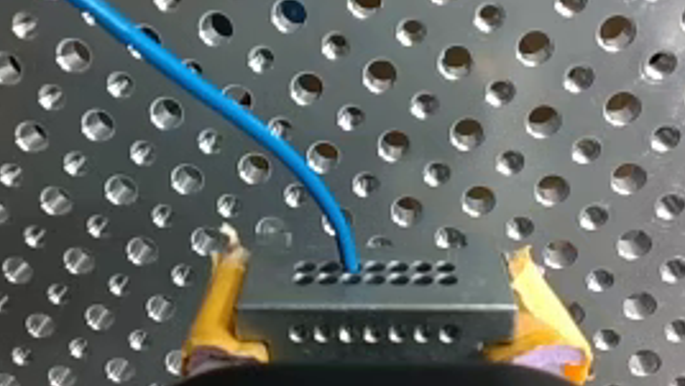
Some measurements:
### What's the depth to pixel <52, 95>?
8.5in

### From the camera, how far is the grey connector near <377, 315>?
4.4in

### The perforated counter near <645, 100> from the grey connector near <377, 315>, distance?
4.8in

### Compute the depth difference, pixel <430, 223> minus pixel <343, 377>.
5.3in

### the depth at the perforated counter near <645, 100>?
7.8in

### Estimate how far from the lens pixel <47, 21> is.
8.1in

